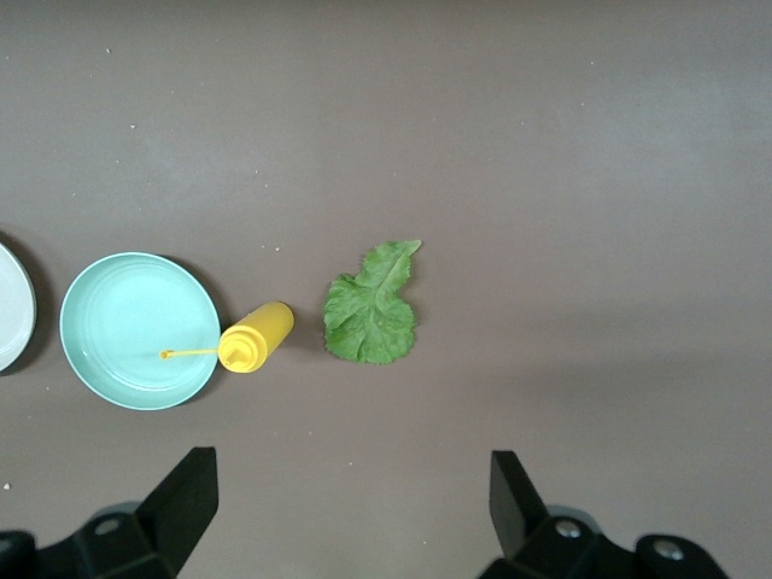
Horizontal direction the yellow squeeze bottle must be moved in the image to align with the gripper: right.
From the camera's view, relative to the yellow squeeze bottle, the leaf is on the right.
